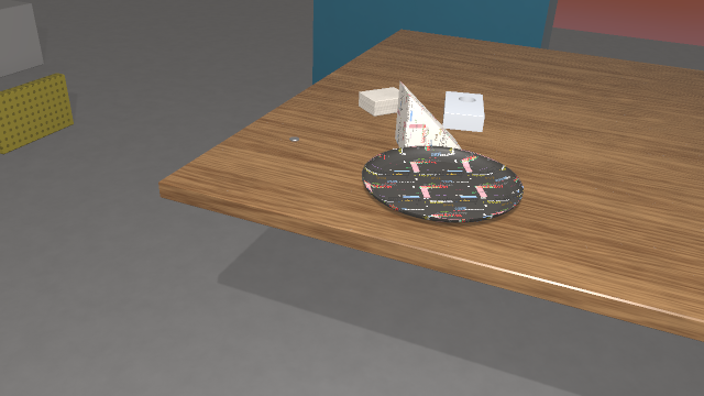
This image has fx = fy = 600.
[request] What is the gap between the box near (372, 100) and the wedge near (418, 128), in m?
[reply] 0.116 m.
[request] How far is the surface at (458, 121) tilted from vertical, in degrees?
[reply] 0 degrees.
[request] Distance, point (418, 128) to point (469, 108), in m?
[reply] 0.208 m.
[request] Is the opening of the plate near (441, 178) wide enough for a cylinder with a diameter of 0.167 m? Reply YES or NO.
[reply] YES.
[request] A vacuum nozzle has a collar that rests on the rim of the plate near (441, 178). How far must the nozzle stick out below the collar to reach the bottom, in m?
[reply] 0.017 m.
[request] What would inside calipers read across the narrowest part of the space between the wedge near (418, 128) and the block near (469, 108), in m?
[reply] 0.044 m.
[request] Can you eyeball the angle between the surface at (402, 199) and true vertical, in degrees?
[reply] 90 degrees.
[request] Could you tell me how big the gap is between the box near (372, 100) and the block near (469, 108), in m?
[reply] 0.072 m.
